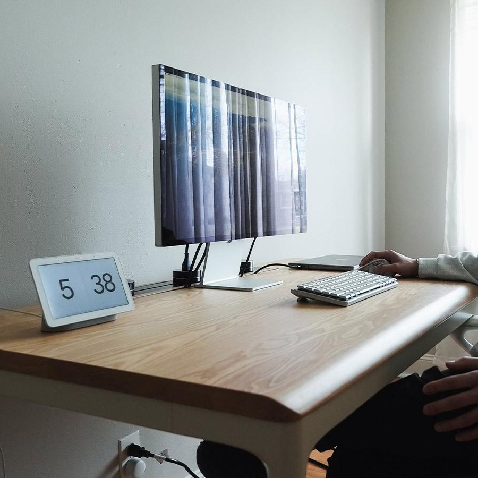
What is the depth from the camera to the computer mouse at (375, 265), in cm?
160.2
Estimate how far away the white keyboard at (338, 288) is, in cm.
123.2
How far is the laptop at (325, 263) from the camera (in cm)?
173.9
